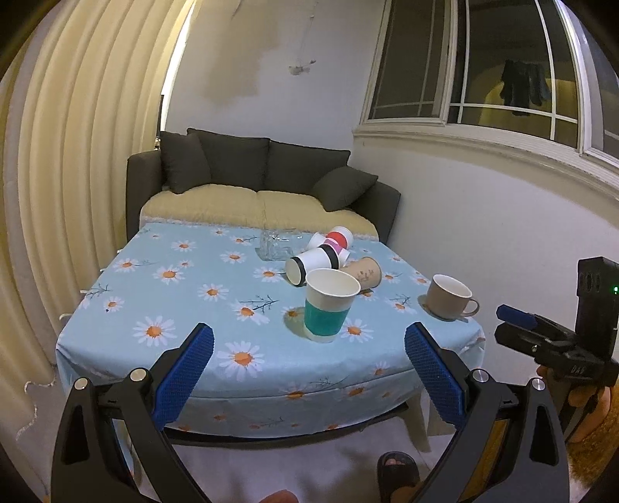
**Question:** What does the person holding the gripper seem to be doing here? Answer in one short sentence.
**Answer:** They seem to be getting ready to pick up or sort cups with a hand-held gripper.

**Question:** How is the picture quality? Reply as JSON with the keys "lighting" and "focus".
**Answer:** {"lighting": "indoor, fairly even", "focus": "mostly sharp"}

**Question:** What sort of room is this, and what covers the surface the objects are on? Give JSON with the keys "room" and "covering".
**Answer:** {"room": "living area with a sofa and curtains", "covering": "light blue cloth with a floral print"}

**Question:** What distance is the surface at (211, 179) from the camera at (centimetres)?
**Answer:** 124.9 centimetres.

